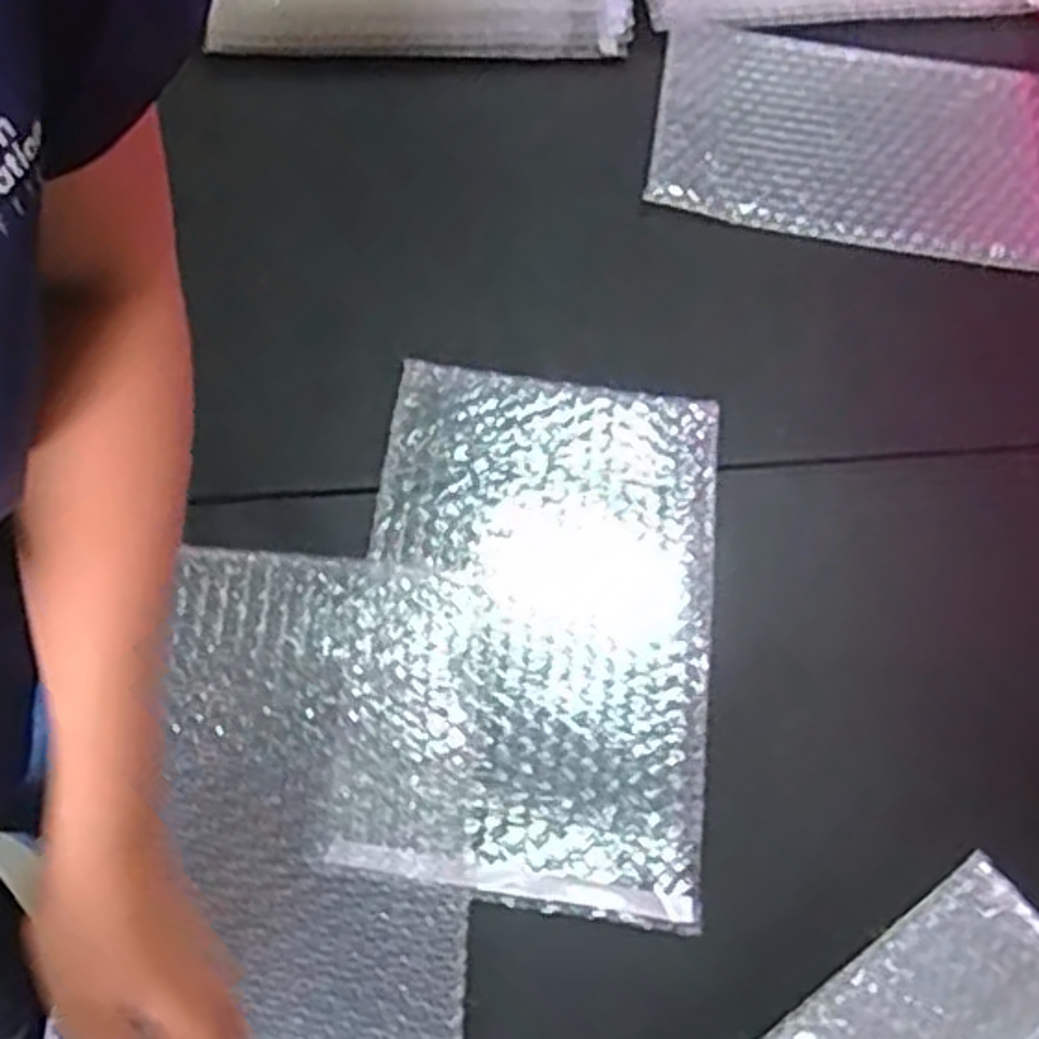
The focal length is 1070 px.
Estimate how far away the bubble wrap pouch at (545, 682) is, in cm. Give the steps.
Endpoints: (527, 375), (527, 909)
Actual size ≈ 28.3 cm
Apparent size = 909 - 375 = 534 px
Distance from the camera = focal length × actual size / apparent size = 1070 × 28.3 / 534 = 56.7 cm
